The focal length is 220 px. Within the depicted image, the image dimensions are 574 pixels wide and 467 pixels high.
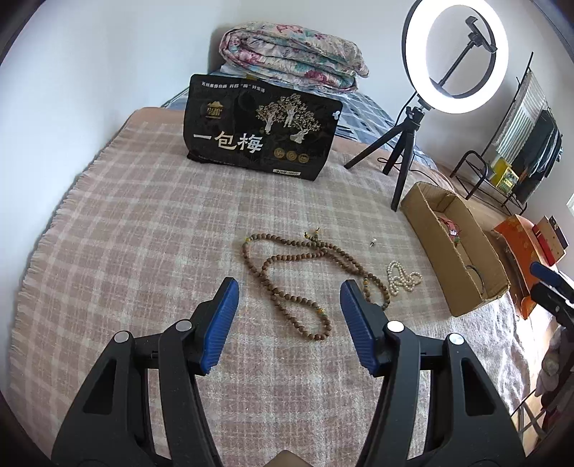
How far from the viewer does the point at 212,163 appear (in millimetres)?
344

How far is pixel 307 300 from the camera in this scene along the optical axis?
22.9cm

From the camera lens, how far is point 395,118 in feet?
5.03

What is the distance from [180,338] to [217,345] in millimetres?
18

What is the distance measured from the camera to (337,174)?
418mm

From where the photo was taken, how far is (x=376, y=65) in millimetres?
1214

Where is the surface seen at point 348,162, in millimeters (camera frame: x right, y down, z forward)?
(134, -141, 464)

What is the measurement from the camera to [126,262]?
0.647 ft

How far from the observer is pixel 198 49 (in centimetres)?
62.3

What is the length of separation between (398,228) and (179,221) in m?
0.35

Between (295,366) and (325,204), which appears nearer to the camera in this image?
(295,366)

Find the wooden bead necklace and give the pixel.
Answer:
[287,272]

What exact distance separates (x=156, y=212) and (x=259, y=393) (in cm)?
24.1

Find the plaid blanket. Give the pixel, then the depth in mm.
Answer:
(143, 234), 226 mm

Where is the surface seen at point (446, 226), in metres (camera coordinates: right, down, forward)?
(0.275, 0.001, 0.311)

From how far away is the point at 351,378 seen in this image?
183 mm

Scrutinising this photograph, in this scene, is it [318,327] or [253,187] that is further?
[253,187]

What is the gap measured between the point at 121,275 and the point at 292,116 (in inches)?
12.17

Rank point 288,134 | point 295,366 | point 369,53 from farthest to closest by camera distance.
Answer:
1. point 369,53
2. point 288,134
3. point 295,366
